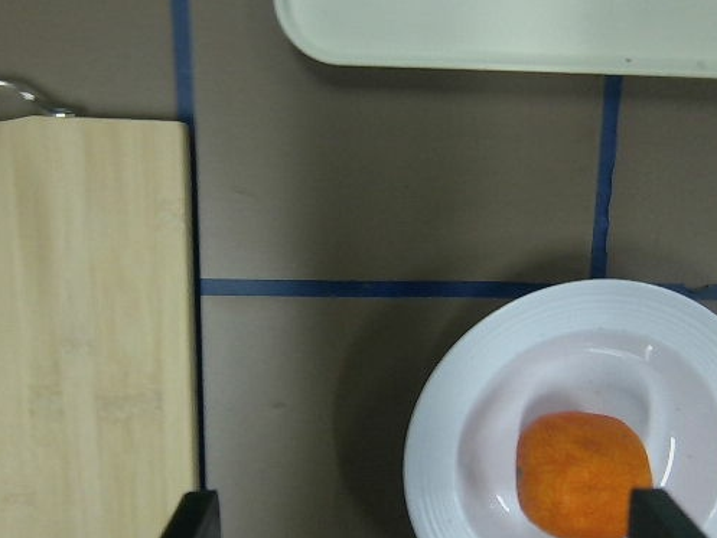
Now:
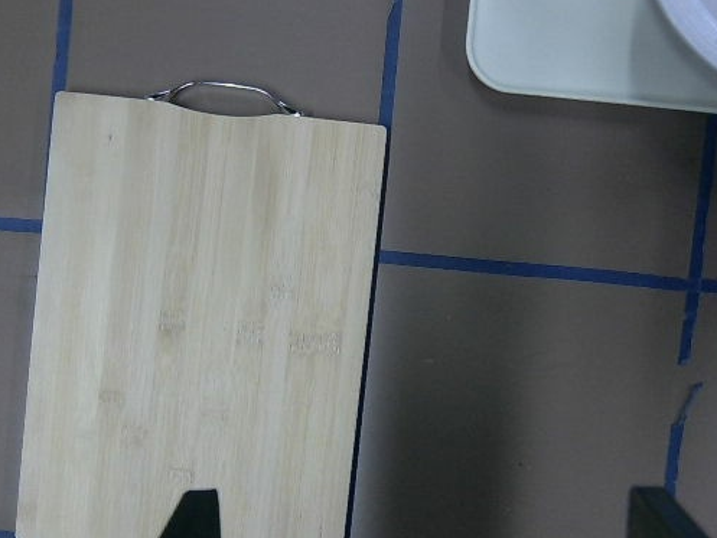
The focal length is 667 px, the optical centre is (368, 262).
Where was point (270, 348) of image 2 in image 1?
[73, 415]
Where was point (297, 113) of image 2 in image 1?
[62, 111]
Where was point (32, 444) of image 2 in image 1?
out of view
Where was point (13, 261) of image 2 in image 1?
out of view
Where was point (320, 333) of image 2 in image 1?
[134, 392]
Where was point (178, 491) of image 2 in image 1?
out of view
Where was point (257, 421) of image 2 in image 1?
[72, 502]
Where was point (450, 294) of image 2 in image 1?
[295, 327]
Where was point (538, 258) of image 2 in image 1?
[402, 274]
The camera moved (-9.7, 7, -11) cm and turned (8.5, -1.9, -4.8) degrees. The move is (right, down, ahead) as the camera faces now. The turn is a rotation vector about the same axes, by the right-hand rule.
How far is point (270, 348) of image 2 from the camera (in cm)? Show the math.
Same point in image 1: (73, 415)
Lens distortion: small
Without the rotation = (73, 415) rotated by (-8.5, 1.9, 4.8) degrees = (71, 495)
Disparity in x = 71 − 270 = -199 px
Pixels from centre = 71 − 368 = -297 px
Depth = (focal length × move right − pixels from centre × move ahead) / disparity = (667 × (-9.7) − (-297) × (-11)) / (-199) = (-6469.9 − 3267) / (-199) = -9736.9 / (-199) = 48.9 cm
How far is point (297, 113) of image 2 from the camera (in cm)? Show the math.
Same point in image 1: (62, 111)
Lens distortion: small
Without the rotation = (62, 111) rotated by (-8.5, 1.9, 4.8) degrees = (104, 191)
Disparity in x = 104 − 297 = -193 px
Pixels from centre = 104 − 368 = -264 px
Depth = (focal length × move right − pixels from centre × move ahead) / disparity = (667 × (-9.7) − (-264) × (-11)) / (-193) = (-6469.9 − 2904) / (-193) = -9373.9 / (-193) = 48.6 cm
